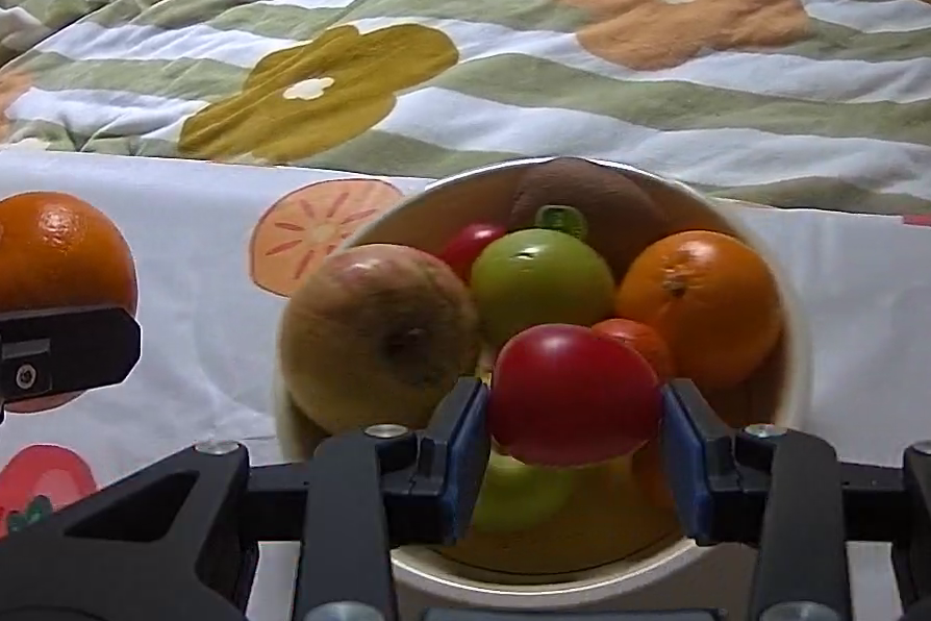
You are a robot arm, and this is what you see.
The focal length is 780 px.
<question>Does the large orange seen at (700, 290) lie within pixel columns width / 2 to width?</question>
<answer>yes</answer>
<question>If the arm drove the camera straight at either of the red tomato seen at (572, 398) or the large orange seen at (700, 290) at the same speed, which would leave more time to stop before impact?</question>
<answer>the large orange</answer>
